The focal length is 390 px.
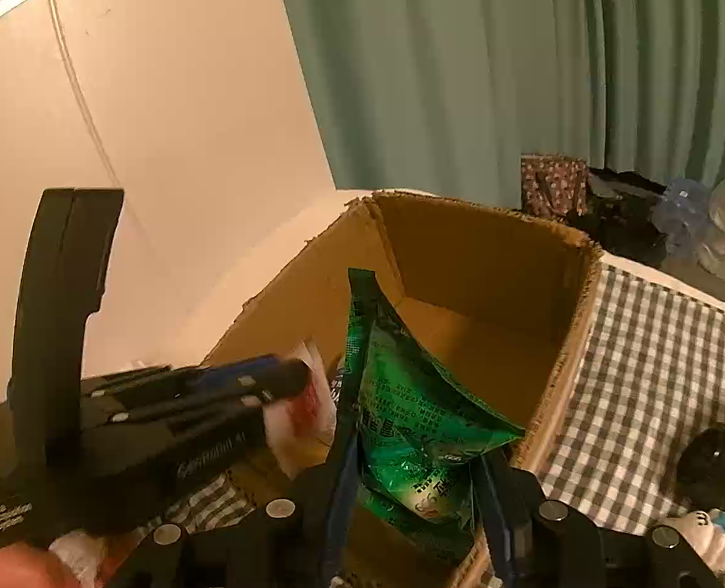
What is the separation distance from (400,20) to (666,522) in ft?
3.039

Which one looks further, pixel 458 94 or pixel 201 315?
pixel 458 94

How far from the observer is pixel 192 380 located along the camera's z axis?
18.5 centimetres

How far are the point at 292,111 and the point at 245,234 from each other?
207 millimetres

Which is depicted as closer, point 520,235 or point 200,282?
point 520,235

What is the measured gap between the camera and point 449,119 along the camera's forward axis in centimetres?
87.9

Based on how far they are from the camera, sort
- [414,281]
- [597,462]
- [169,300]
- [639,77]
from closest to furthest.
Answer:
[597,462] → [414,281] → [169,300] → [639,77]

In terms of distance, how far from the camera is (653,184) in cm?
149.8

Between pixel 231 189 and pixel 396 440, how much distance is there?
1.705 feet

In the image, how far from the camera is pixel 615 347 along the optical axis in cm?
32.4

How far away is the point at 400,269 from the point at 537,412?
26.7 centimetres

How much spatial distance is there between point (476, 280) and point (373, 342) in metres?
0.270

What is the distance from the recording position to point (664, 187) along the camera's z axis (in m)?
1.452

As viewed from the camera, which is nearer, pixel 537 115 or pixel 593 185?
pixel 537 115

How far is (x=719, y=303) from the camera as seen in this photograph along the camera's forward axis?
30.4 centimetres

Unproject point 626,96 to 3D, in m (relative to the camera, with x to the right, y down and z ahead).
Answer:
(1.195, -0.999, 1.343)

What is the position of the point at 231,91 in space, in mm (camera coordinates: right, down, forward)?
(-194, -290, 475)

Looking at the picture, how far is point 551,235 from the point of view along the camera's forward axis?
0.262 m

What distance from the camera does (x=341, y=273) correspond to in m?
0.364

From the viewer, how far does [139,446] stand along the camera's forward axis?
0.313ft

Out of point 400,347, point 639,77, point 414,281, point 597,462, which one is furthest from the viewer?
point 639,77

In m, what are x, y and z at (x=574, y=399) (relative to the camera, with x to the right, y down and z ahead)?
(0.194, 0.095, 0.307)

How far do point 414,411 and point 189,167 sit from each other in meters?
0.502
